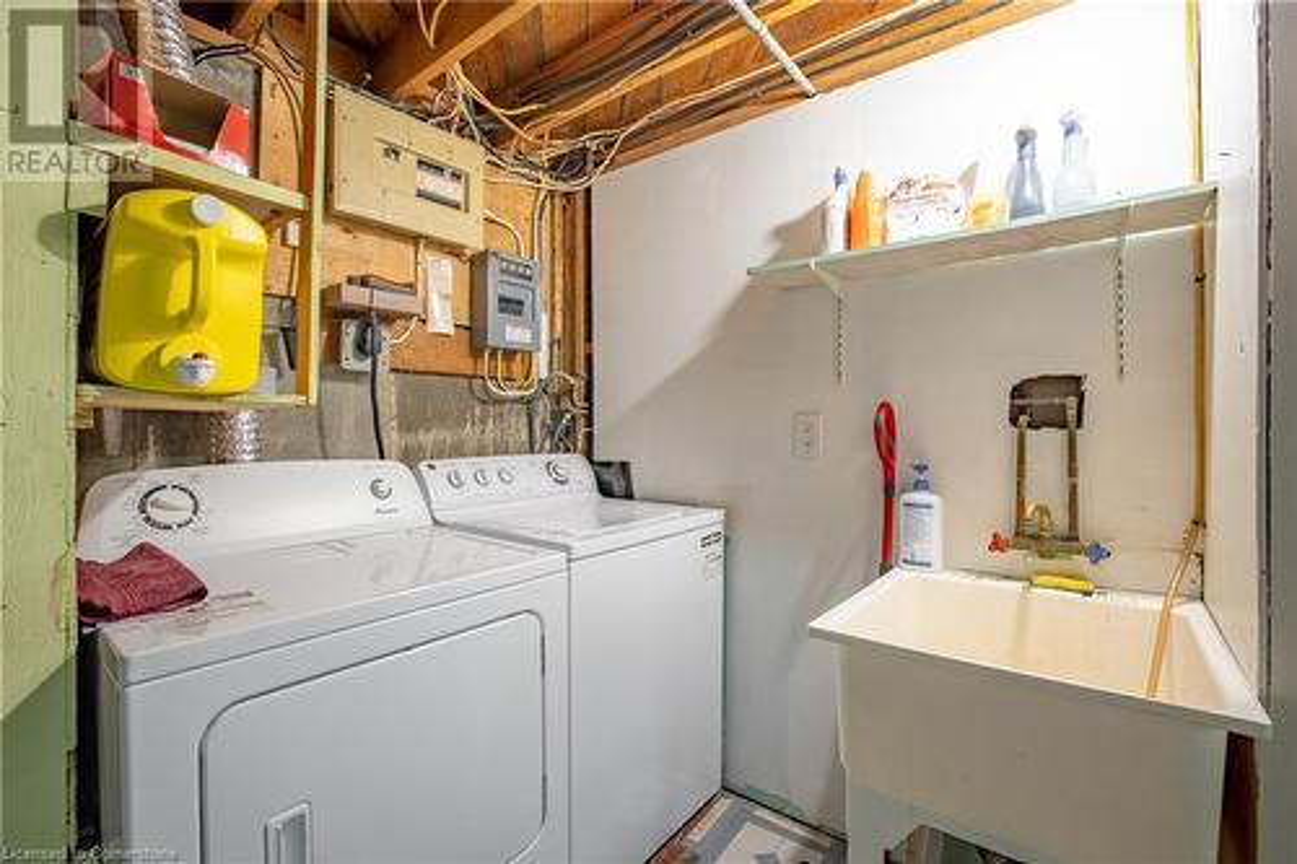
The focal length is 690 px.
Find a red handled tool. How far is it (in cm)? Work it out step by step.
Position in the image: (885, 478)
Opposite edges: (885, 403), (888, 569)
Apparent size = sqrt((888 - 885)^2 + (569 - 403)^2) = 166 px
Actual size ≈ 35.9 cm
Distance = focal length * actual size / apparent size = 690 * 35.9 / 166 = 149.2 cm
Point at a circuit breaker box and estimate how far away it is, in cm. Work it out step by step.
Position in the image: (403, 172)
Opposite edges: (330, 118), (483, 234)
Apparent size = sqrt((483 - 330)^2 + (234 - 118)^2) = 192 px
Actual size ≈ 46.1 cm
Distance = focal length * actual size / apparent size = 690 * 46.1 / 192 = 165.7 cm
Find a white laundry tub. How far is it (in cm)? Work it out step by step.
Position in the image: (1033, 717)
Opposite edges: (841, 691), (1267, 732)
Apparent size = sqrt((1267 - 841)^2 + (732 - 691)^2) = 428 px
Actual size ≈ 62.8 cm
Distance = focal length * actual size / apparent size = 690 * 62.8 / 428 = 101.2 cm
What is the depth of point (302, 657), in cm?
92.9
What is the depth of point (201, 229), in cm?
99.1
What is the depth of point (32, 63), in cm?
82.4
